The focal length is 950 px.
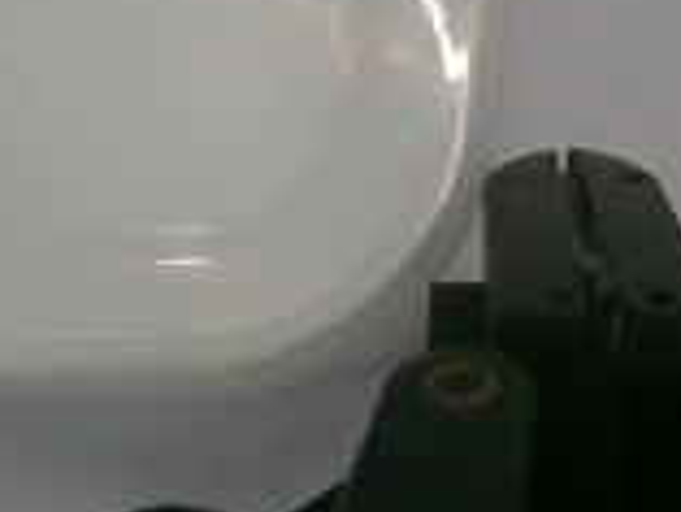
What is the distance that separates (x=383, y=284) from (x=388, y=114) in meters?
0.030

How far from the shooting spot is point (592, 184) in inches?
4.17

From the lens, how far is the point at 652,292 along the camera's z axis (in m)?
0.079

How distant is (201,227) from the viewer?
16.8cm

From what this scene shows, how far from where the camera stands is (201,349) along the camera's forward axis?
0.532 ft

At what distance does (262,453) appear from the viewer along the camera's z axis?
0.160 metres

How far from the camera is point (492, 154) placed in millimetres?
159

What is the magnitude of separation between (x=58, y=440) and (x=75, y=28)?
0.073 meters

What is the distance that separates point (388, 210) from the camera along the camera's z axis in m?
0.161

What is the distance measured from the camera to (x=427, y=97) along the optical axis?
0.162 m

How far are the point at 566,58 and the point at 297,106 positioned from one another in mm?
48

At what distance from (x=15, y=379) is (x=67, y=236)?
0.025 metres

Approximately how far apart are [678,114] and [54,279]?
0.111 m

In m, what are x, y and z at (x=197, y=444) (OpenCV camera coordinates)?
(-0.023, 0.031, 0.163)

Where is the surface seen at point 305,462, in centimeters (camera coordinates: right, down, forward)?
(-0.5, 3.3, 15.8)

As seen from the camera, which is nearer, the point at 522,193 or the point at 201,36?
the point at 522,193

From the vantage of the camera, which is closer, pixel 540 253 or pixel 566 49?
pixel 540 253

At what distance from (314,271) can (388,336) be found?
17 mm

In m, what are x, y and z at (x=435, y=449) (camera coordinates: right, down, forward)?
(0.007, 0.013, 0.066)

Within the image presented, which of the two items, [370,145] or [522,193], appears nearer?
[522,193]

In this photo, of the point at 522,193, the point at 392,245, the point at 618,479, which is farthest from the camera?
the point at 392,245

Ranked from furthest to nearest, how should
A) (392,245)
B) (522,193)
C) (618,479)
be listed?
(392,245) > (522,193) > (618,479)

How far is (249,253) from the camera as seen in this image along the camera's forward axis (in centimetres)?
16.5
